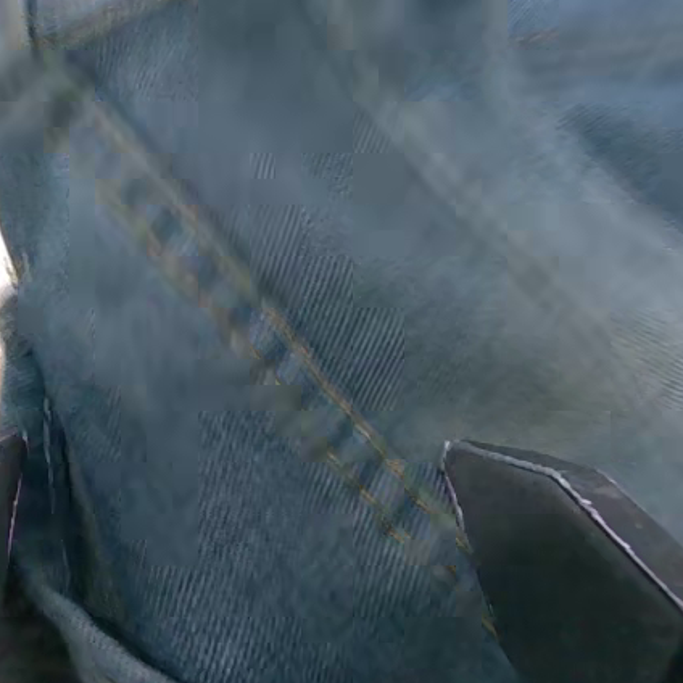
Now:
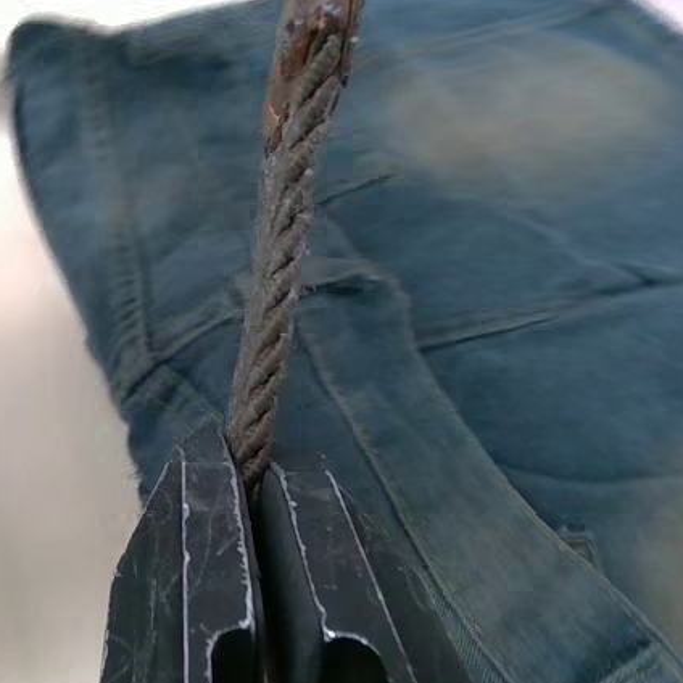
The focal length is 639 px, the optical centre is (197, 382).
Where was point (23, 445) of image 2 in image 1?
out of view
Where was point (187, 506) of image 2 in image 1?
on the gripper
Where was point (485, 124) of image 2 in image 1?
out of view
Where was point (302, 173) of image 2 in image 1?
moved
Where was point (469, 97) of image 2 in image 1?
out of view
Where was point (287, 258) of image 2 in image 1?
moved
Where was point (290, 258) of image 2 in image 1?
moved
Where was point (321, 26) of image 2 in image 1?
moved
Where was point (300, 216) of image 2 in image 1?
moved
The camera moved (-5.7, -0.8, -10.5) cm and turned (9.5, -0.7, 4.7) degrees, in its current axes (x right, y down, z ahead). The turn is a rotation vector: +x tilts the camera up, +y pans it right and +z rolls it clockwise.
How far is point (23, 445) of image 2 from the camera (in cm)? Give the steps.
Same point in image 1: out of view, so can't triangulate
Estimated depth ≈ 21.2 cm
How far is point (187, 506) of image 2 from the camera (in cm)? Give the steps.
Same point in image 1: it moves with the camera, so can't triangulate
Estimated depth ≈ 7.1 cm
